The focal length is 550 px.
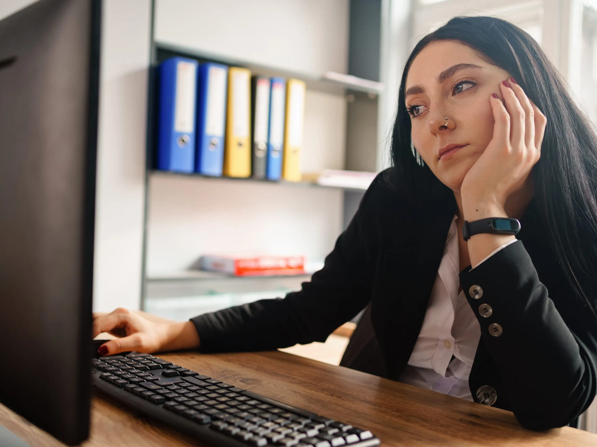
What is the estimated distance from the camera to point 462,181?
100 centimetres

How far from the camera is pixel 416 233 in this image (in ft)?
3.81

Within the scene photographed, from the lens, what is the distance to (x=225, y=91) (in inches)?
82.7

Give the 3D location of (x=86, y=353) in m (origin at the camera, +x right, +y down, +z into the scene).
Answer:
(-0.17, 0.10, 0.44)

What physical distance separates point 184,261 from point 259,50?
1.02 metres

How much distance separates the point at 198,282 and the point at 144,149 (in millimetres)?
550

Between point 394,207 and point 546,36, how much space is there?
4.84 ft

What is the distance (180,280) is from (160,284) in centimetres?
8

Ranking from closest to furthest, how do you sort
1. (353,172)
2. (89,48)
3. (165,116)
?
(89,48) → (165,116) → (353,172)

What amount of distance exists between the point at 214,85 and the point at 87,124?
1709mm

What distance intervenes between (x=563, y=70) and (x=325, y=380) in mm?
1852

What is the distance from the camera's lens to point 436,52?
106 centimetres

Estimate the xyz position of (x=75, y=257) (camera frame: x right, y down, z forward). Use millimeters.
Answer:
(-172, 26, 426)

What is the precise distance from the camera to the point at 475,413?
29.1 inches

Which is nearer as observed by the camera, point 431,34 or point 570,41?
point 431,34

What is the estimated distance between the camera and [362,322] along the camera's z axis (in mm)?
1295

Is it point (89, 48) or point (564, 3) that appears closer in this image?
point (89, 48)

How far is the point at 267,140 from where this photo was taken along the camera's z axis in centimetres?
223

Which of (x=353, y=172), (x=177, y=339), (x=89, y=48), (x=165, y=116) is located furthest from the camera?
(x=353, y=172)

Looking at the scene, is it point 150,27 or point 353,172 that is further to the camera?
point 353,172

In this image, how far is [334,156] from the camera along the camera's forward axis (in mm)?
2851

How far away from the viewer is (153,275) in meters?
2.13

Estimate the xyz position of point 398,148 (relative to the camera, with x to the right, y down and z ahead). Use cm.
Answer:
(24, -18, 130)
